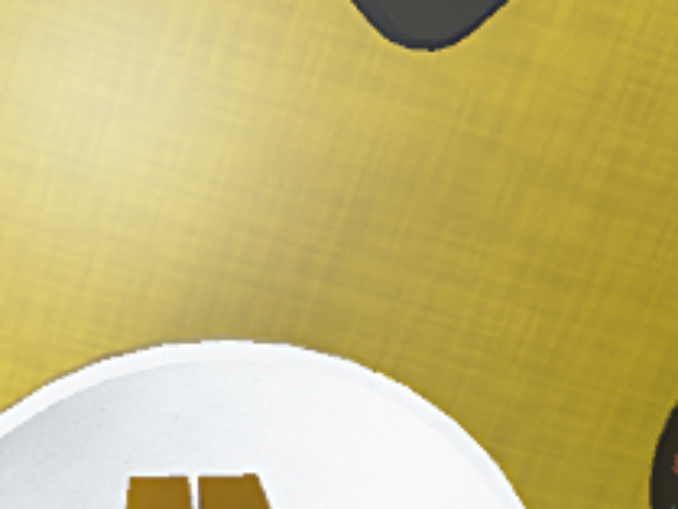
In this image, the depth of the bowl at (329, 484) is roughly 245 mm.
Pixel (575, 449) sits 258 mm from the camera.
The distance between the camera and pixel (611, 118) comes out to 244 mm.
Taking depth into account, the bowl at (329, 484) and pixel (575, 449) are 48 mm apart.
